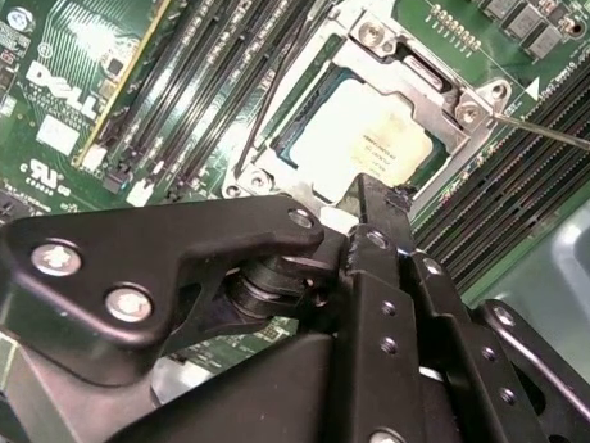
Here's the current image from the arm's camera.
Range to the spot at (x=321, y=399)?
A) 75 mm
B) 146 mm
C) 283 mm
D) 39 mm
A

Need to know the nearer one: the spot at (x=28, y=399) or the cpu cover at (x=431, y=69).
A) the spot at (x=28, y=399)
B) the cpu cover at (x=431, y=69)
A

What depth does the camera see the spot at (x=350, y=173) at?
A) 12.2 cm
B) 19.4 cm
B

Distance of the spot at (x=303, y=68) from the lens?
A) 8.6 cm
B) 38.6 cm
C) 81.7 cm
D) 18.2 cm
D

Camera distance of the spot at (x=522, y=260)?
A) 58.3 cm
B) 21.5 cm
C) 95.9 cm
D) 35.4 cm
B

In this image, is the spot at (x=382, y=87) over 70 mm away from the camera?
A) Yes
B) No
A

